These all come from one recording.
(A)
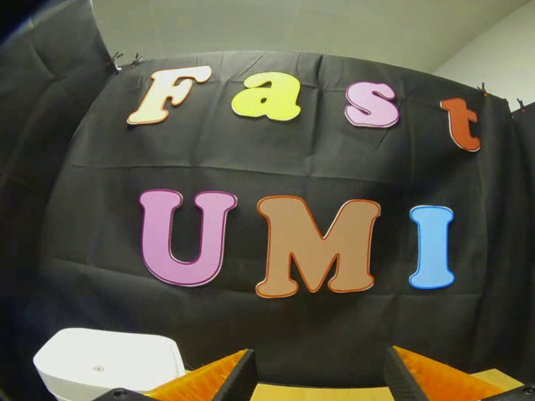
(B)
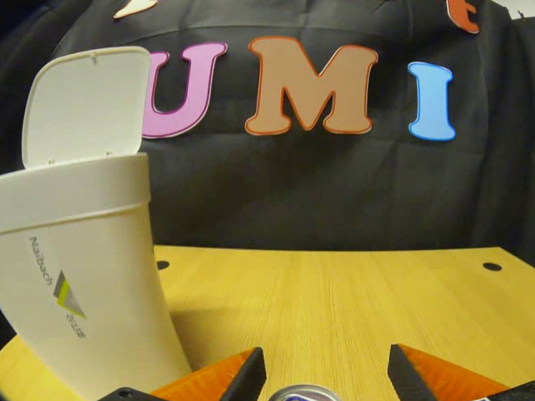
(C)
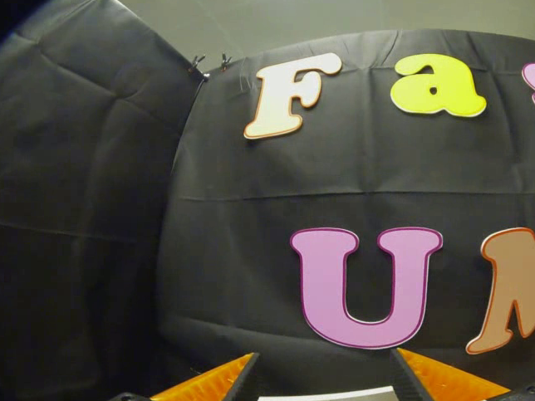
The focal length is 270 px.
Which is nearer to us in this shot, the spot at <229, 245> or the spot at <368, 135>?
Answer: spot at <368, 135>
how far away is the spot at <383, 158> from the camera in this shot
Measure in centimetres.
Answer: 50.0
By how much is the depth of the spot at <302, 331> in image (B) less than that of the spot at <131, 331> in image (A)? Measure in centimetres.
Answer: 32.5
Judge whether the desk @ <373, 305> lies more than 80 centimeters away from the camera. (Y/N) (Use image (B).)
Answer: N
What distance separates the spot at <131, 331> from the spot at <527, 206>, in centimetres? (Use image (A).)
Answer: 128.8
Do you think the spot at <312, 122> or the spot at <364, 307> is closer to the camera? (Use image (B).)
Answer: spot at <364, 307>
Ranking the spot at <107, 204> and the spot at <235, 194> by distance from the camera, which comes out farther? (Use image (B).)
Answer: spot at <235, 194>
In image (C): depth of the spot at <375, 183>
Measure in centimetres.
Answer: 49.6
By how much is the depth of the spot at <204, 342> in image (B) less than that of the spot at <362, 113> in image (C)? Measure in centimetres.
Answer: 24.7
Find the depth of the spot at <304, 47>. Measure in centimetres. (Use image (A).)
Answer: 173.3
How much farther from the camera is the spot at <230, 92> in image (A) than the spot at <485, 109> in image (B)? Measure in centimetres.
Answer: 34.7
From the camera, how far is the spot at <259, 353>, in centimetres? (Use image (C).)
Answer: 54.8
